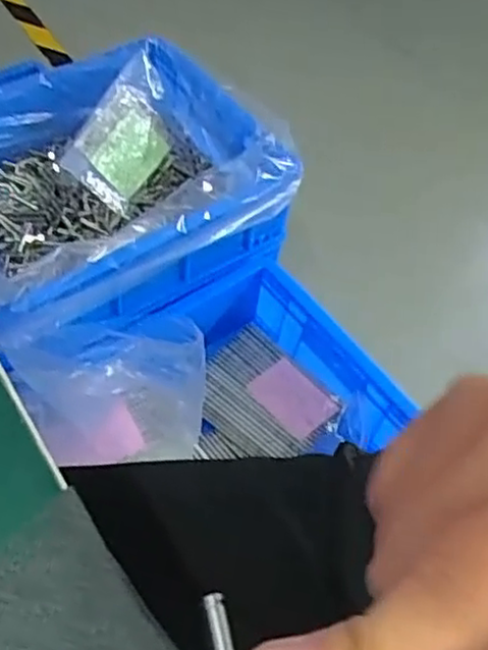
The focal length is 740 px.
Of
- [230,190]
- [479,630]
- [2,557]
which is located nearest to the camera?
[479,630]

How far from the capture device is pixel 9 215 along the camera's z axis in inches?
33.29

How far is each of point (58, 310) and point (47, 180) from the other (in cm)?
23.3

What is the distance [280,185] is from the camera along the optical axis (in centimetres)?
81.3

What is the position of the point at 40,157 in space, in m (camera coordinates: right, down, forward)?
(-0.241, -0.197, 0.884)

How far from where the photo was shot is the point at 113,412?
72.4 cm

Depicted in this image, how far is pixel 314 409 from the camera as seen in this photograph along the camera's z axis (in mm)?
852

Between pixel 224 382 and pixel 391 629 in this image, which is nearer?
pixel 391 629

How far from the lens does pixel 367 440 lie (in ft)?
2.773

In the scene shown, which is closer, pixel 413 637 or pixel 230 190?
pixel 413 637

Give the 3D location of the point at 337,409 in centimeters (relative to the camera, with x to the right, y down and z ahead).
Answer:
(10.7, 9.7, 84.9)

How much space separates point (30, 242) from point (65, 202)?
0.065 m

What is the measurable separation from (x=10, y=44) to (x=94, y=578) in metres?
1.321

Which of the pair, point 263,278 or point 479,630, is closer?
point 479,630

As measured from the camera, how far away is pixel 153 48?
0.894 meters

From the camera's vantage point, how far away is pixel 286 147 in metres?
0.827

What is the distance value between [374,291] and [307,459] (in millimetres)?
1182

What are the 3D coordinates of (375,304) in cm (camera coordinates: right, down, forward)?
(27.8, -4.3, 159.5)

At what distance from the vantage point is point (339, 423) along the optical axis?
0.846 metres

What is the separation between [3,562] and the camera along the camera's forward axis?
146mm

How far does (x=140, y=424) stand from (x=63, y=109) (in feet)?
1.229

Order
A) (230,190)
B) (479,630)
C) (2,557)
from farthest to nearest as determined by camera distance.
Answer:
1. (230,190)
2. (2,557)
3. (479,630)

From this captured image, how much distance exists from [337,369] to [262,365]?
3.67 inches
